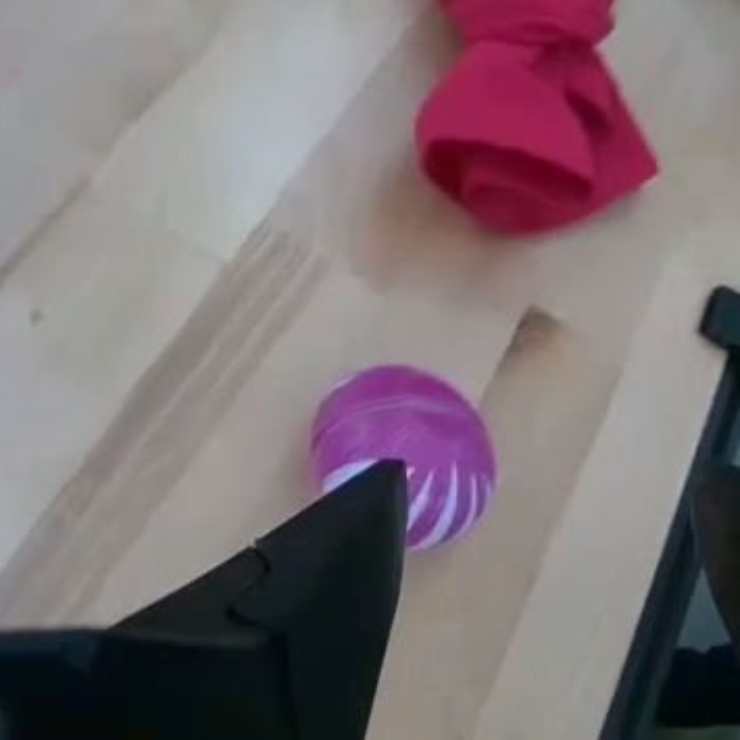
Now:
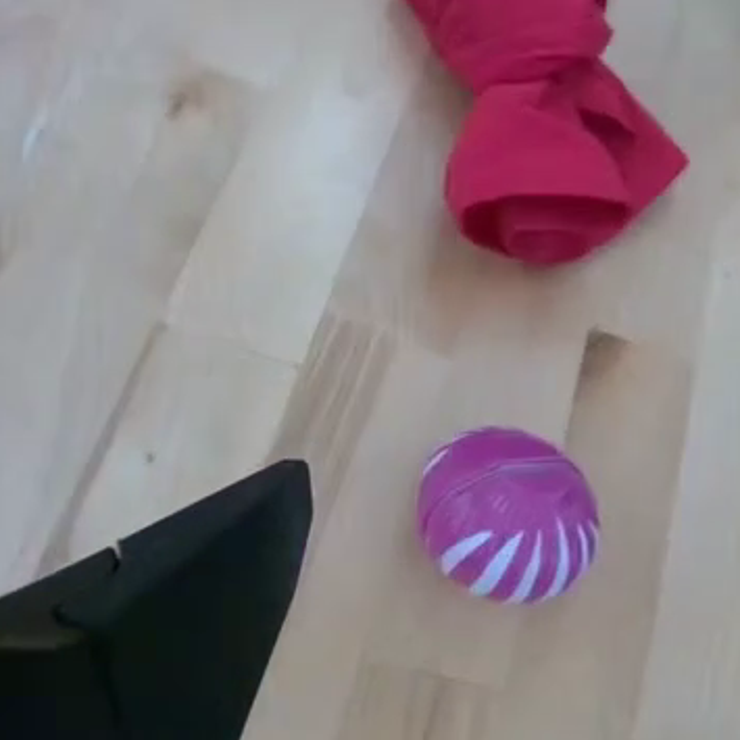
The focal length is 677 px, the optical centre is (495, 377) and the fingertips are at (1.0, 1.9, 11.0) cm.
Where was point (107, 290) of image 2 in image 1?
[35, 135]
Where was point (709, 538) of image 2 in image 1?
[599, 531]
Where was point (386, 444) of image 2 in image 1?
[299, 359]
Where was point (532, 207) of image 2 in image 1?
[498, 163]
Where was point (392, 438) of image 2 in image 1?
[306, 355]
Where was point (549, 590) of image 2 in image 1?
[428, 537]
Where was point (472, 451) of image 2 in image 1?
[381, 381]
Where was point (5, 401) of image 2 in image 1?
out of view
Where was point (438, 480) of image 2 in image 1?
[341, 401]
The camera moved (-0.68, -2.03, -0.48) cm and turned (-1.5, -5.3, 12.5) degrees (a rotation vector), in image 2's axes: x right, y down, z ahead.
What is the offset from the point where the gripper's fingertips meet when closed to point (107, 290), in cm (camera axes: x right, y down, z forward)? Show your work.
Same point in image 1: (35, 135)
Lens distortion: small
Corrected for the turn = (35, 135) rotated by (1.5, 5.3, -12.5) degrees = (78, 224)
Parallax in y = 224 − 290 = -66 px
Pixels from centre = 224 − 377 = -153 px
Depth = (focal length × move down − pixels from centre × move ahead) ÷ parallax = (677 × (-2.03) − (-153) × (-0.48)) ÷ (-66) = (-1374.31 − 73.44) ÷ (-66) = -1447.75 ÷ (-66) = 21.9 cm
Right of the camera = (x − centre x) × depth ÷ focal length = (107 − 495) × 21.9 ÷ 677 = -12.6 cm
Down from the camera = (y − centre y) × depth ÷ focal length = (290 − 377) × 21.9 ÷ 677 = -2.8 cm
Offset = (right, down, depth) − fingertips = (-12.6, -2.8, 21.9) − (1.0, 1.9, 11.0) = (-13.6, -4.7, 10.9) cm
If I closed now, would that point be between the fingertips? no
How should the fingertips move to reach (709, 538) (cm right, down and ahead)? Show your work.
Same point in image 1: (599, 531)
Lens distortion: small
Corrected for the turn = (599, 531) rotated by (1.5, 5.3, -12.5) degrees = (693, 482)
Parallax in y = 482 − 538 = -56 px
Pixels from centre = 482 − 377 = 105 px
Depth = (focal length × move down − pixels from centre × move ahead) ÷ parallax = (677 × (-2.03) − 105 × (-0.48)) ÷ (-56) = (-1374.31 − (-50.4)) ÷ (-56) = -1323.91 ÷ (-56) = 23.6 cm
Right of the camera = (x − centre x) × depth ÷ focal length = (709 − 495) × 23.6 ÷ 677 = 7.5 cm
Down from the camera = (y − centre y) × depth ÷ focal length = (538 − 377) × 23.6 ÷ 677 = 5.6 cm
Offset = (right, down, depth) − fingertips = (7.5, 5.6, 23.6) − (1.0, 1.9, 11.0) = (6.5, 3.7, 12.6) cm
If I closed now, would that point be between the fingertips? no
